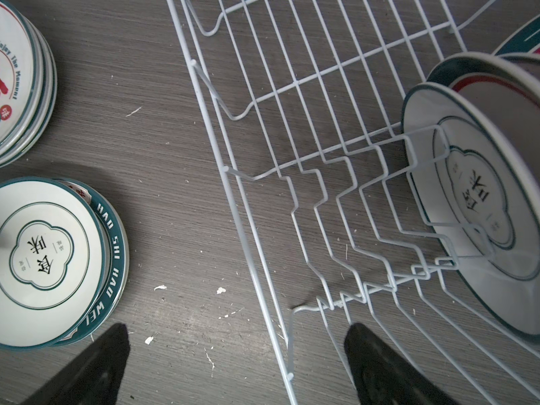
**Question:** How far is the point at <332, 388> from me, looking through this camera?
A) 26.5 centimeters B) 43.8 centimeters
**Answer:** A

**Question:** what is distance of the point at <368, 353> to the camera
A) 15.7 centimeters B) 30.4 centimeters C) 8.1 centimeters
**Answer:** C

**Question:** For this image, determine the depth of the point at <371, 25>.
A) 28.8 centimeters B) 46.8 centimeters
**Answer:** A

**Question:** Please report the distance between the lens and the point at <352, 228>.
A) 27.6 centimeters B) 13.2 centimeters
**Answer:** A

**Question:** How far from the camera would you say the point at <275, 246> is?
A) 27.3 centimeters B) 43.8 centimeters
**Answer:** A

**Question:** 40 centimeters — is the point at <141, 277> closer than that to the camera?
A) No B) Yes
**Answer:** B

**Question:** I want to know how far the point at <166, 338> is from the camera.
A) 26.3 centimeters B) 54.9 centimeters
**Answer:** A

